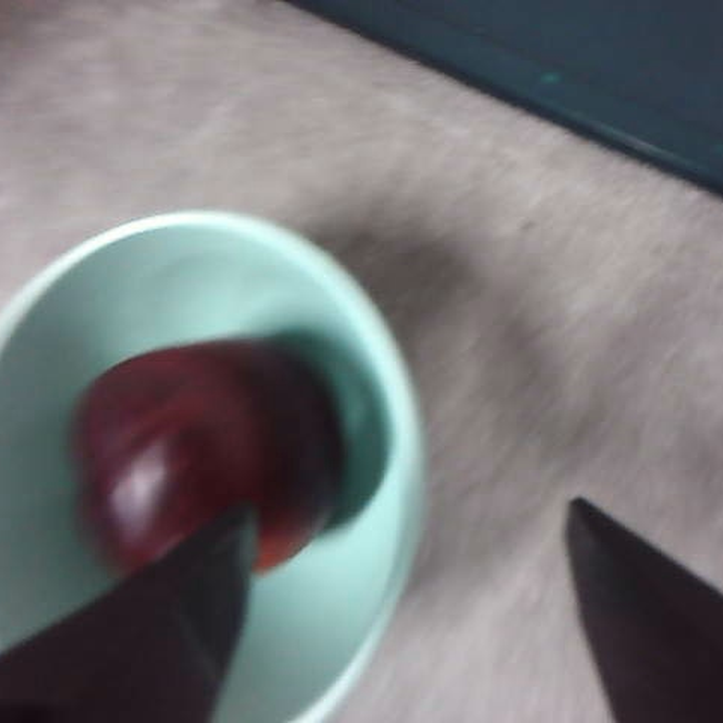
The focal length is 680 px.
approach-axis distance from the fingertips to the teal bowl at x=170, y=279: 66 mm
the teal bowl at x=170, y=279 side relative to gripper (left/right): left
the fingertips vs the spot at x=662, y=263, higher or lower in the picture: lower
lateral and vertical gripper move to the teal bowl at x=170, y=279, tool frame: 61 mm left, 28 mm up
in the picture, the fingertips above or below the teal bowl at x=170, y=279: below
